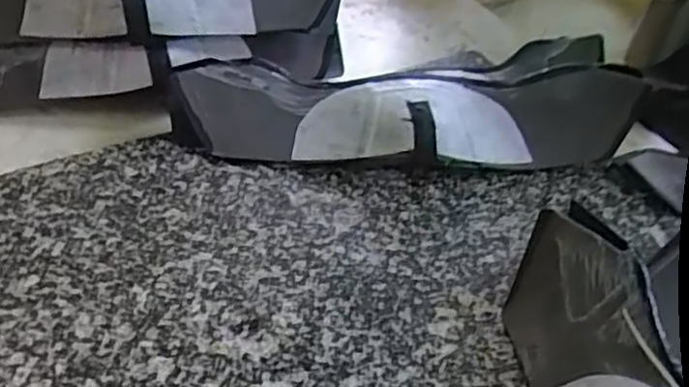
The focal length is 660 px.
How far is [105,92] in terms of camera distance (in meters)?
0.441

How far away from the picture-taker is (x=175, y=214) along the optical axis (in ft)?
1.255

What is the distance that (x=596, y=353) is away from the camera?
308mm

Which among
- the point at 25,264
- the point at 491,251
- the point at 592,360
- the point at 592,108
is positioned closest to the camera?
the point at 592,360

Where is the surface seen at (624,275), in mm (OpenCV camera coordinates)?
(130, 38, 307)

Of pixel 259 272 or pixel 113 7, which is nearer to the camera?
pixel 259 272

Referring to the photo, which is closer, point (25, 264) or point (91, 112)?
point (25, 264)

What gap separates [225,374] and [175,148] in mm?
166

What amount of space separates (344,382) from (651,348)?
0.138 m

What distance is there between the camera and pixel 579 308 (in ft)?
1.051

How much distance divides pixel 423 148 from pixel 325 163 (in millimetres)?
61

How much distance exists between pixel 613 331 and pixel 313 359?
141 mm

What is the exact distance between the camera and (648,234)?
1.331ft

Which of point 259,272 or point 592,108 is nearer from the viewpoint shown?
point 259,272

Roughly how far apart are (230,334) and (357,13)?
1.153 ft

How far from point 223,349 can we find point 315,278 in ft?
0.211

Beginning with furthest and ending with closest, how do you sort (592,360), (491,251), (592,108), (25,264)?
(592,108) → (491,251) → (25,264) → (592,360)

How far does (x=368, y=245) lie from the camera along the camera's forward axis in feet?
1.242

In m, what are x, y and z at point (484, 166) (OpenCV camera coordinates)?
(0.089, -0.017, 0.421)

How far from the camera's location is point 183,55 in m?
0.452

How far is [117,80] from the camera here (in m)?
0.435

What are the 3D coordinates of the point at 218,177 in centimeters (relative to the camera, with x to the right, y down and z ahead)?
(-7.8, -1.0, 40.7)

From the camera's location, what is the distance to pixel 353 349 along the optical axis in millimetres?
330
